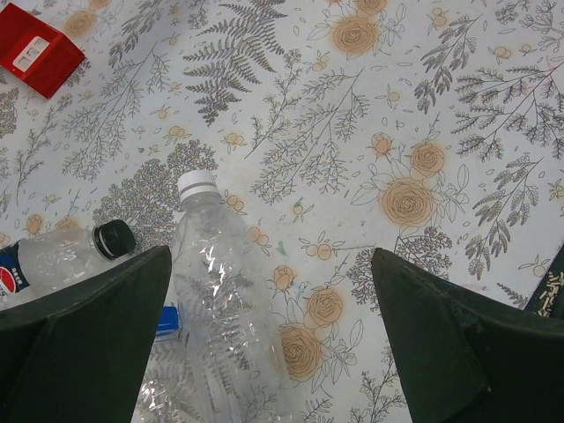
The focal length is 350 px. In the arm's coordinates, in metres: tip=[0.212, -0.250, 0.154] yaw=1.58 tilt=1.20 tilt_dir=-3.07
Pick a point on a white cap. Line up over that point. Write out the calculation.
White cap: at (196, 181)
Where the gripper would land: (299, 288)
Gap right in the image ≈ -0.073 m
Gap up in the image ≈ 0.077 m
Image right, in the arm's axes = (cos(yaw), sin(yaw)) = (cos(1.58), sin(1.58)) = (-0.009, 1.000)
Image up, in the arm's axes = (-sin(yaw), cos(yaw)) = (-1.000, -0.009)
Move = gap right · image right + gap up · image up = -0.073 · (-0.009, 1.000) + 0.077 · (-1.000, -0.009) = (-0.076, -0.074) m
New position = tip + move = (0.212, -0.250) + (-0.076, -0.074) = (0.136, -0.324) m
Distance to move = √((-0.076)² + (-0.074)²) = 0.106 m
Lined up already (within 0.02 m)? 0.106 ≥ 0.02, so no
